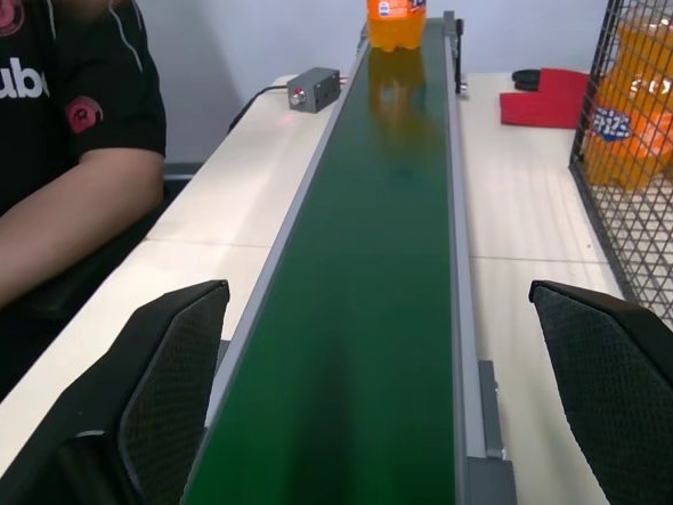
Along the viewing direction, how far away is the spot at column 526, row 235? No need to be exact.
331mm
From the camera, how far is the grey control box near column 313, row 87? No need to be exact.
532mm
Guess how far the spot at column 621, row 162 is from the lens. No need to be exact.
346mm
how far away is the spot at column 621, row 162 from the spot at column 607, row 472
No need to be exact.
341mm
